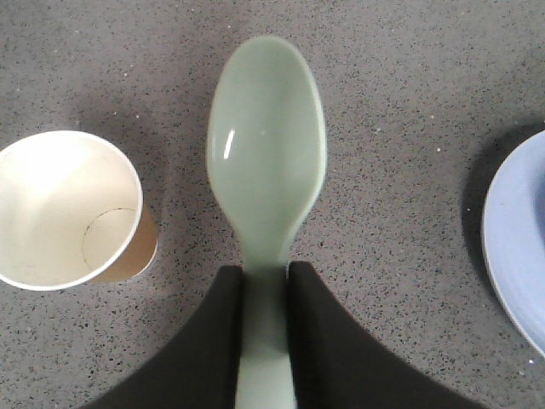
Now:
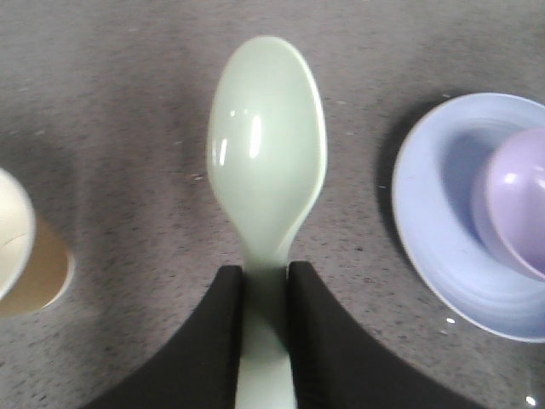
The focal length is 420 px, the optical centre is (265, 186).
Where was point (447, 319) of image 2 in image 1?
[528, 360]
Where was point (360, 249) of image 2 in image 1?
[440, 271]
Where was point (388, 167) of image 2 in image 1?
[477, 189]
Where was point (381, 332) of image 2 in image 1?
[454, 362]
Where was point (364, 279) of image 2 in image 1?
[440, 303]
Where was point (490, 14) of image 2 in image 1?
out of view
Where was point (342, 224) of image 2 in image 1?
[422, 242]
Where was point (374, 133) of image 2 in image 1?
[464, 152]
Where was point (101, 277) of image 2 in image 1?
[180, 260]
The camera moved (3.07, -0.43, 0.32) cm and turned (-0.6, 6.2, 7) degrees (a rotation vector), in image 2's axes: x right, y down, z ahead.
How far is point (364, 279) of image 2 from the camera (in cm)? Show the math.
Match in image 1: (440, 303)
Lens distortion: small
Without the rotation = (440, 303) rotated by (0.6, -6.2, -7) degrees = (400, 275)
Shift in x = 400 - 364 = 36 px
Pixels from centre = 400 - 265 = 135 px
Depth = (focal length * move right - pixels from centre * move ahead) / shift = (420 * 3.07 - 135 * 0.32) / 36 = (1289.4 - 43.2) / 36 = 1246.2 / 36 = 34.6 cm
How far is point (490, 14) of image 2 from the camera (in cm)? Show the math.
Match in image 1: out of view, so can't triangulate
Estimated depth: about 48.1 cm
